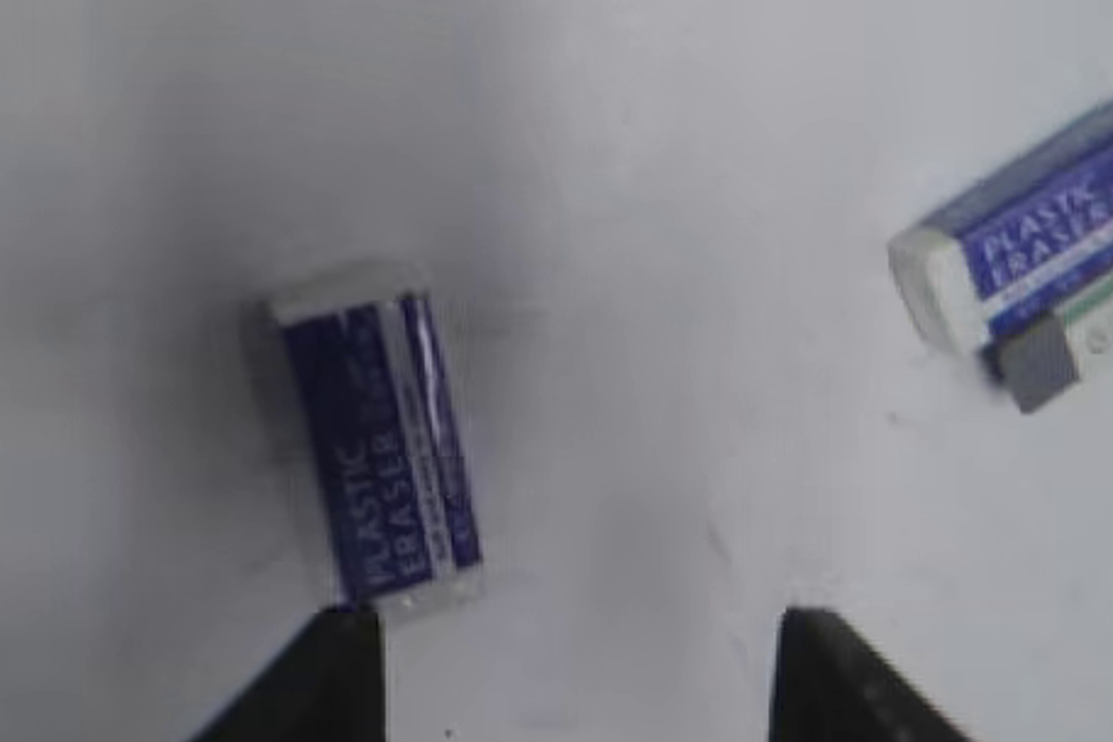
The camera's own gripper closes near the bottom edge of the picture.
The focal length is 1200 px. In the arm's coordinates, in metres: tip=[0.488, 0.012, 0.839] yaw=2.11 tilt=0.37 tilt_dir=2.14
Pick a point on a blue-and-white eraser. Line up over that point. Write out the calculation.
Blue-and-white eraser: pixel (1053, 220)
Where the gripper would land: (438, 507)
Offset right in the picture ≈ 0.099 m
Offset up in the picture ≈ 0.033 m
Picture right, in the arm's axes = (cos(yaw), sin(yaw)) = (cos(2.11), sin(2.11)) = (-0.513, 0.858)
Picture up, in the arm's axes = (-sin(yaw), cos(yaw)) = (-0.858, -0.513)
Move = offset right × picture right + offset up × picture up = 0.099 × (-0.513, 0.858) + 0.033 × (-0.858, -0.513) = (-0.079, 0.068) m
Target = tip + move = (0.488, 0.012) + (-0.079, 0.068) = (0.409, 0.080) m
Length of the move = √((-0.079)² + 0.068²) = 0.104 m
Lined up to begin with (within 0.02 m)? 0.104 ≥ 0.02, so no
